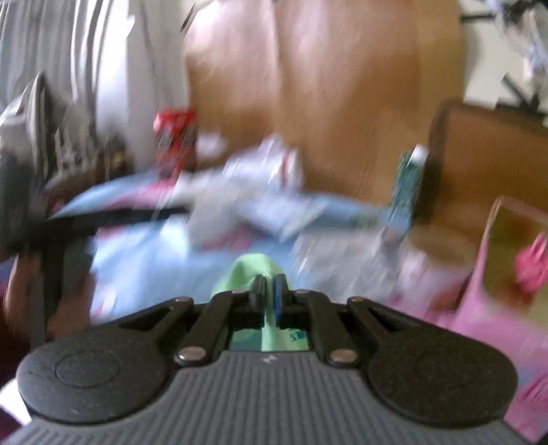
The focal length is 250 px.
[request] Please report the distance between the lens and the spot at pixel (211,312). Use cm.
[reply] 7.6 cm from the camera.
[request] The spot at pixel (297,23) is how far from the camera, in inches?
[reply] 17.1 in, roughly.
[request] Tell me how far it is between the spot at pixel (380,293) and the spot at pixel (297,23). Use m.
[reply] I get 0.542 m.
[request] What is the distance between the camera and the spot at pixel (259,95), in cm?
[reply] 57.8 cm, roughly.
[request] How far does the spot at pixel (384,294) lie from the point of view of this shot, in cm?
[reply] Roughly 23.5 cm from the viewpoint.
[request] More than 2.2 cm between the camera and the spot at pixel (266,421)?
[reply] yes
